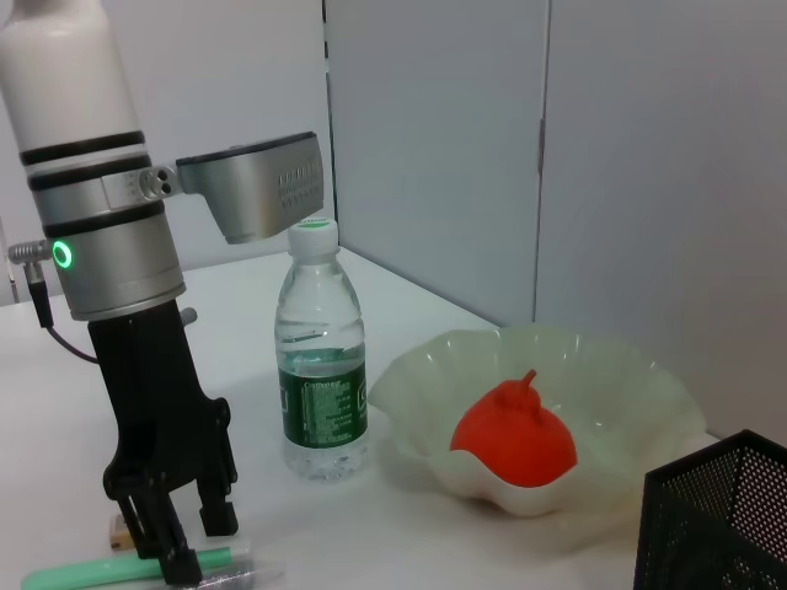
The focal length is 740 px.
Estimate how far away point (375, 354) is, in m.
0.707
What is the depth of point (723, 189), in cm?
51.1
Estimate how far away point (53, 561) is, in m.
0.447
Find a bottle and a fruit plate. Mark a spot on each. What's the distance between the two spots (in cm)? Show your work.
Bottle: pixel (321, 353), depth ≈ 48.2 cm
Fruit plate: pixel (630, 414), depth ≈ 54.3 cm
Difference across the image ≈ 22.3 cm
Depth difference = 54.3 - 48.2 = 6.1 cm
Total distance = √(difference across the image² + depth difference²) = √(22.3² + 6.1²) = 23.1 cm
